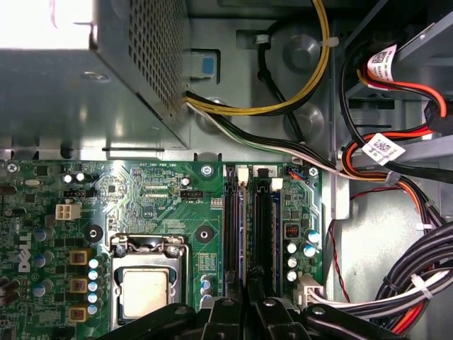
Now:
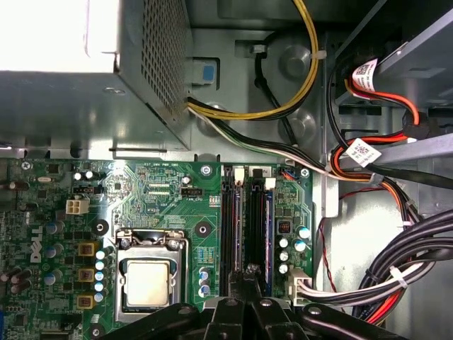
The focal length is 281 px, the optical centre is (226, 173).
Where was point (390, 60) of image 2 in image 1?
[412, 45]
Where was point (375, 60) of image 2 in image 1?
[394, 46]
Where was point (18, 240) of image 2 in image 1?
[4, 248]
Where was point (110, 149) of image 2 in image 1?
[103, 149]
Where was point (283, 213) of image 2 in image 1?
[290, 216]
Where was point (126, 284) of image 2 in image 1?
[122, 294]
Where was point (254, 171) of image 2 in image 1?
[259, 170]
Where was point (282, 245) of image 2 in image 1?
[290, 250]
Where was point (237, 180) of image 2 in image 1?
[241, 181]
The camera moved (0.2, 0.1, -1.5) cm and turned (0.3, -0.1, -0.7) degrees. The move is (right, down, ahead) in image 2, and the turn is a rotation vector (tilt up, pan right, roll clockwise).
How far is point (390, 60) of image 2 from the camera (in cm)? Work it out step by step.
Match in image 1: (412, 45)
Lens distortion: small
Corrected for the turn = (412, 45) rotated by (-0.3, 0.1, 0.7) degrees = (414, 49)
Parallax in x = 414 - 390 = 24 px
Pixels from centre = 414 - 226 = 188 px
Depth = (focal length × move right - pixels from centre × move ahead) / parallax = (281 × 0.2 - 188 × (-1.5)) / 24 = (56.2 - (-282)) / 24 = 338.2 / 24 = 14.1 cm
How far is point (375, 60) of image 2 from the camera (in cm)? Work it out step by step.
Match in image 1: (394, 46)
Lens distortion: small
Corrected for the turn = (394, 46) rotated by (-0.3, 0.1, 0.7) degrees = (396, 50)
Parallax in x = 396 - 375 = 21 px
Pixels from centre = 396 - 226 = 170 px
Depth = (focal length × move right - pixels from centre × move ahead) / parallax = (281 × 0.2 - 170 × (-1.5)) / 21 = (56.2 - (-255)) / 21 = 311.2 / 21 = 14.8 cm
